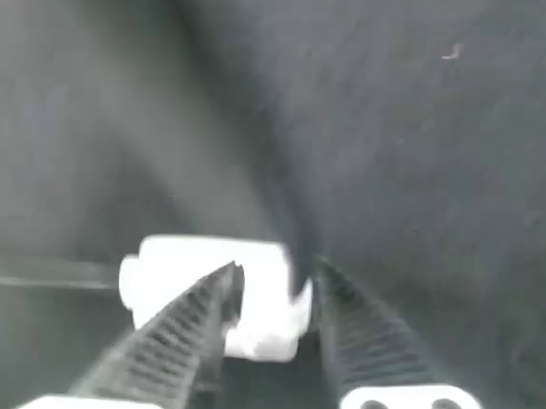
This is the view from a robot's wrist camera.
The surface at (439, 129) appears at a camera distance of 127 mm.
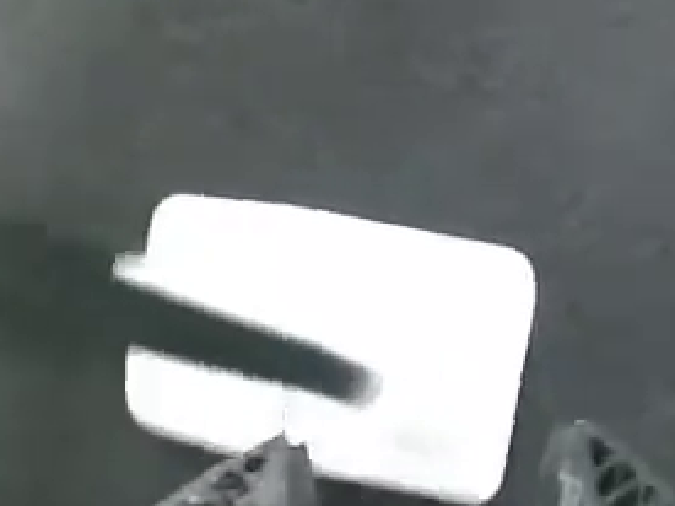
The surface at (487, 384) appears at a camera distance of 147 mm.
